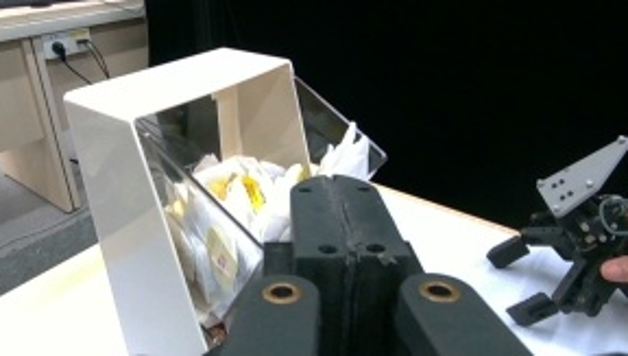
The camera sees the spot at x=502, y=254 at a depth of 52 cm.
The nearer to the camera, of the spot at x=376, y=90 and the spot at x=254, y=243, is the spot at x=254, y=243.
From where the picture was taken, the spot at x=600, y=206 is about 41 cm away.
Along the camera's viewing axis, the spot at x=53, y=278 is 50 cm out.
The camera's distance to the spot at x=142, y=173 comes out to 25 cm.
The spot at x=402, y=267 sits 8 cm from the camera.
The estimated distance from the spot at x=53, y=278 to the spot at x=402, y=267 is 52 cm.
